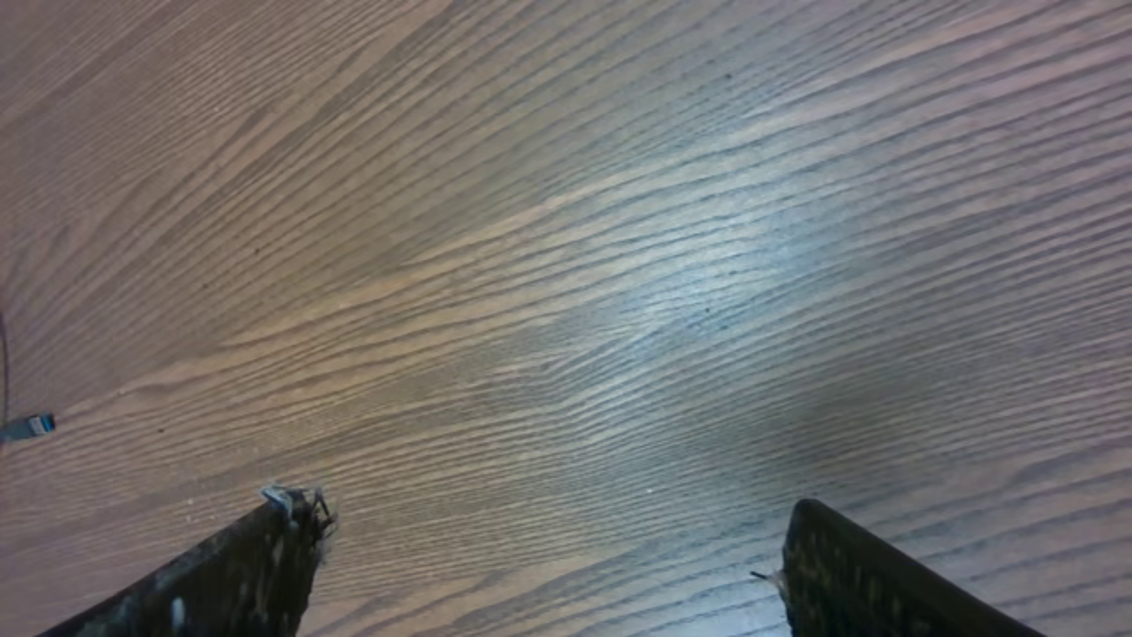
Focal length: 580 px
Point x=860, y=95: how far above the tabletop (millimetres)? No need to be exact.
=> 0
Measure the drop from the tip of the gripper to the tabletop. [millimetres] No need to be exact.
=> 167
